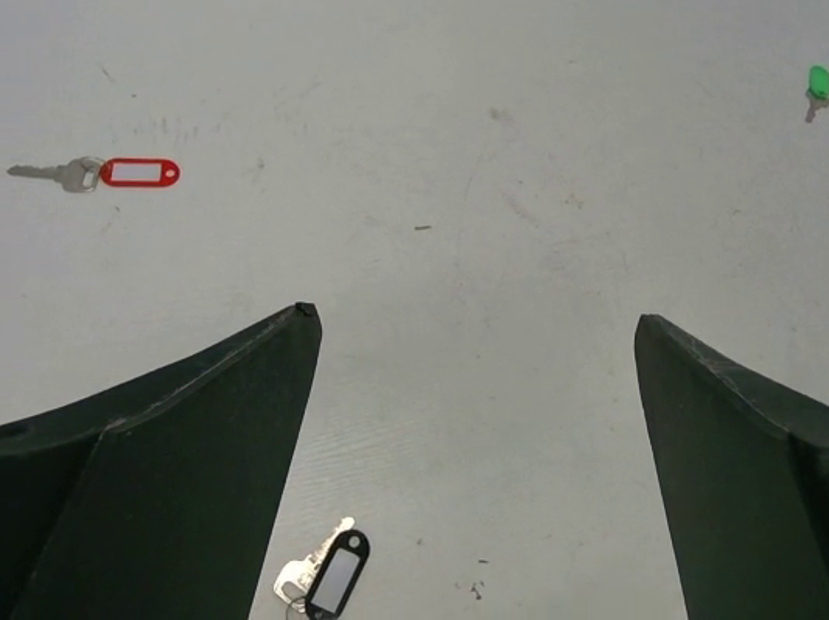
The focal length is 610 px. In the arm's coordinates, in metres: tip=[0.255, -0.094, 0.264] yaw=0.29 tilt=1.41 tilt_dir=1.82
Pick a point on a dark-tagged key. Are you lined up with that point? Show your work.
Dark-tagged key: pixel (332, 574)
Going straight down, the gripper lands at: (388, 484)
Gap right in the picture ≈ -0.026 m
Gap up in the picture ≈ -0.049 m
Picture right, in the arm's axes = (cos(yaw), sin(yaw)) = (cos(0.29), sin(0.29)) = (0.958, 0.286)
Picture up, in the arm's axes = (-sin(yaw), cos(yaw)) = (-0.286, 0.958)
Move = gap right × picture right + gap up × picture up = -0.026 × (0.958, 0.286) + (-0.049) × (-0.286, 0.958) = (-0.011, -0.054) m
Target = tip + move = (0.255, -0.094) + (-0.011, -0.054) = (0.244, -0.148) m
Length of the move = √((-0.011)² + (-0.054)²) = 0.055 m
Lined up (within 0.02 m)? 0.055 ≥ 0.02, so no
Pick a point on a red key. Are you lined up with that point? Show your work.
Red key: pixel (137, 170)
Going straight down, the gripper lands at: (388, 484)
Gap right in the picture ≈ -0.191 m
Gap up in the picture ≈ 0.193 m
Picture right, in the arm's axes = (cos(yaw), sin(yaw)) = (cos(0.29), sin(0.29)) = (0.958, 0.286)
Picture up, in the arm's axes = (-sin(yaw), cos(yaw)) = (-0.286, 0.958)
Move = gap right × picture right + gap up × picture up = -0.191 × (0.958, 0.286) + 0.193 × (-0.286, 0.958) = (-0.238, 0.130) m
Target = tip + move = (0.255, -0.094) + (-0.238, 0.130) = (0.017, 0.036) m
Length of the move = √((-0.238)² + 0.130²) = 0.271 m
Lined up (within 0.02 m)? 0.271 ≥ 0.02, so no
